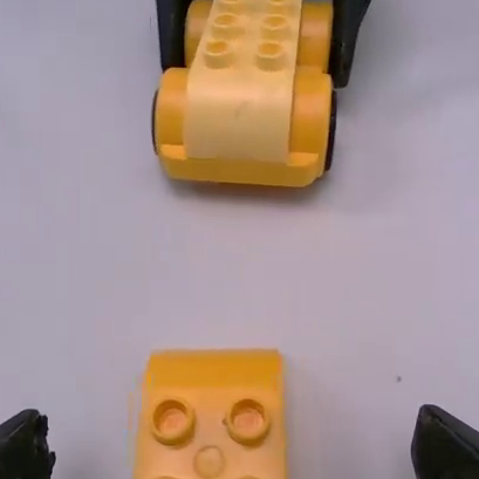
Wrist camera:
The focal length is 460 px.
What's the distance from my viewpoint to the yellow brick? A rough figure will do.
9 cm
